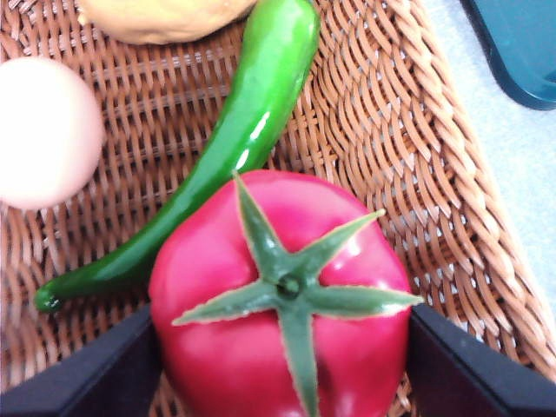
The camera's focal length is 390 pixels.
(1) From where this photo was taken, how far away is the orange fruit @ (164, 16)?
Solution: I'd say 15.4 cm.
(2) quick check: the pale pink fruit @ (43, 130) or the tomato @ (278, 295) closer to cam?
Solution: The tomato, by the look of it.
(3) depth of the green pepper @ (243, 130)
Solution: 15.6 cm.
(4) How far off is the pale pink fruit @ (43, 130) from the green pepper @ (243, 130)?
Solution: Around 7.1 cm, point to point.
